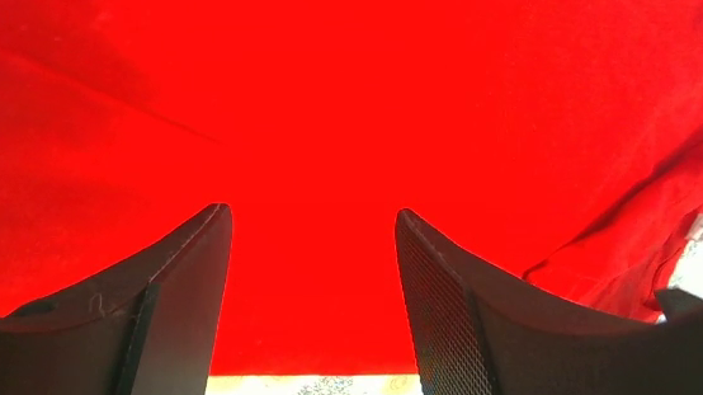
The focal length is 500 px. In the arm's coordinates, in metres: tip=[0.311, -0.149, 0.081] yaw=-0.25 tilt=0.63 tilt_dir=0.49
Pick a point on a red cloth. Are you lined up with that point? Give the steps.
Red cloth: at (316, 38)
Spot straight below the gripper: (234, 137)
Offset right in the image ≈ 0.035 m
Offset up in the image ≈ 0.037 m
Image right, in the arm's axes = (cos(yaw), sin(yaw)) = (cos(-0.25), sin(-0.25)) = (0.969, -0.247)
Image up, in the arm's axes = (-sin(yaw), cos(yaw)) = (0.247, 0.969)
Move = offset right × image right + offset up × image up = 0.035 × (0.969, -0.247) + 0.037 × (0.247, 0.969) = (0.043, 0.027) m
New position = tip + move = (0.311, -0.149) + (0.043, 0.027) = (0.354, -0.122) m
Length of the move = √(0.043² + 0.027²) = 0.051 m
Lined up (within 0.02 m)? 0.051 ≥ 0.02, so no
